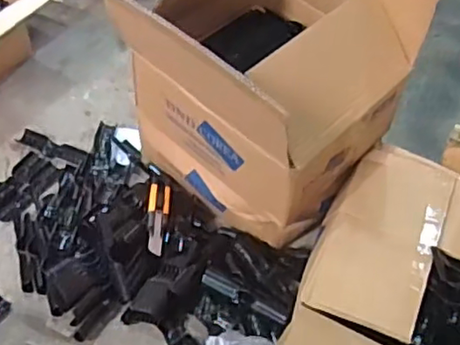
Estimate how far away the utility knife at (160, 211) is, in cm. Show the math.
Opposite edges: (160, 172), (154, 255)
Actual size across the view ≈ 12.9 cm
Apparent size = √((160 - 154)² + (255 - 172)²) = 83 px
Focal length ≈ 620 px
Depth = focal length · actual size / apparent size = 620 · 12.9 / 83 = 96.4 cm
